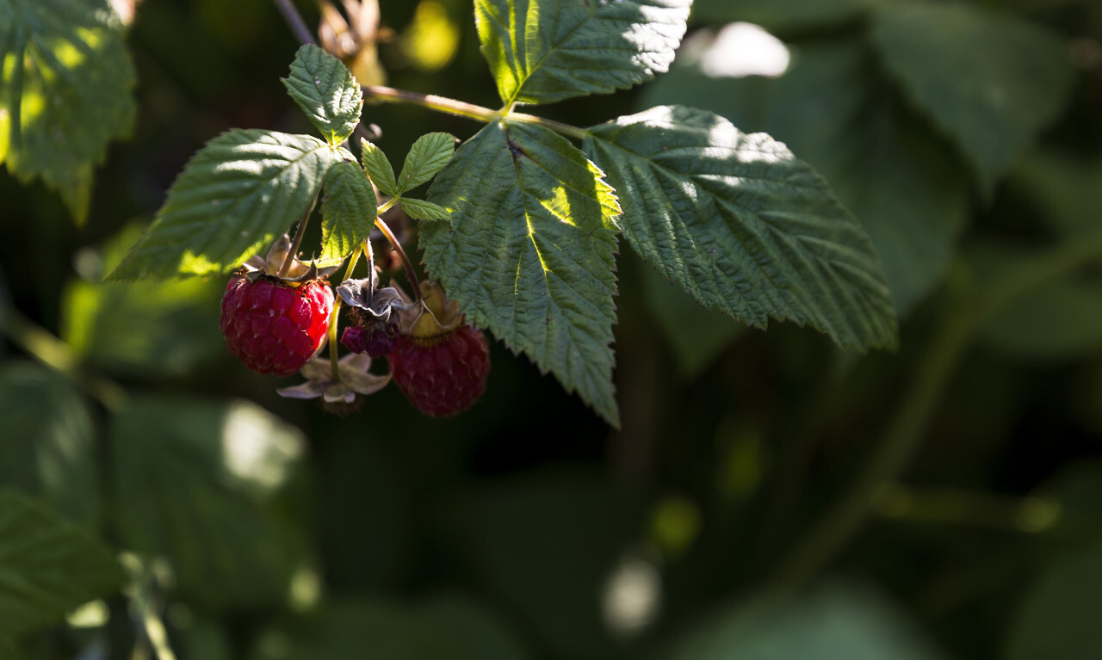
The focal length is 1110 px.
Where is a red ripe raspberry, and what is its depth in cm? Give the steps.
Location: (275, 322)
Edge pixels: (221, 323), (329, 321)
Apparent span = √((329 - 221)² + (323 - 321)²) = 108 px
Physical span ≈ 1.8 cm
Depth = focal length × physical span / apparent span = 1110 × 1.8 / 108 = 18.5 cm
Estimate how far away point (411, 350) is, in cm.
19.7
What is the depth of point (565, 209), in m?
0.19
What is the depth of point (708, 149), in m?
0.20
